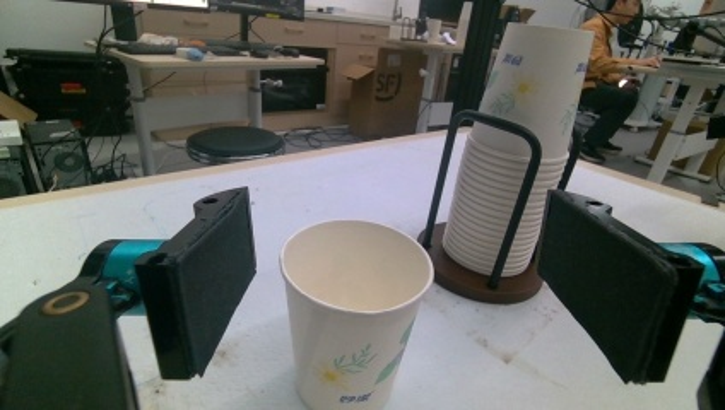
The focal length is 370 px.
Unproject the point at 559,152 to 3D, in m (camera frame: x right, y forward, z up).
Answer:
(0.134, 0.248, 0.034)

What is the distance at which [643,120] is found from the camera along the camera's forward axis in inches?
153.86

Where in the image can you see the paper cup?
[356,310]

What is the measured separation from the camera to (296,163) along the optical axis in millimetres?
497

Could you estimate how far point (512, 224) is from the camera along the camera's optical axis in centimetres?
25.1

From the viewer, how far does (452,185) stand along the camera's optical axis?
48.1cm

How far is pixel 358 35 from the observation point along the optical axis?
8.838ft

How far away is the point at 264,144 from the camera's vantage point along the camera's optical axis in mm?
1208

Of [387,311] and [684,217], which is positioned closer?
[387,311]

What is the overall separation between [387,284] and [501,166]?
4.74 inches

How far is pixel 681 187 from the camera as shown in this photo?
7.875 feet

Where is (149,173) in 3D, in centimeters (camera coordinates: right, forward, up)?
(-91.5, 159.5, 12.9)

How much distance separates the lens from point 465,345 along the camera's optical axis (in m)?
0.233

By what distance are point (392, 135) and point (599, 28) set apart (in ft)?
5.319

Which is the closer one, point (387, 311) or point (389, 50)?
point (387, 311)

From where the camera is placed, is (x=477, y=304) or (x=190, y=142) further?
(x=190, y=142)

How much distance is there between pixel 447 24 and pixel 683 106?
1467 mm

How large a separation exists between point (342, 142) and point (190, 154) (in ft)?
4.923
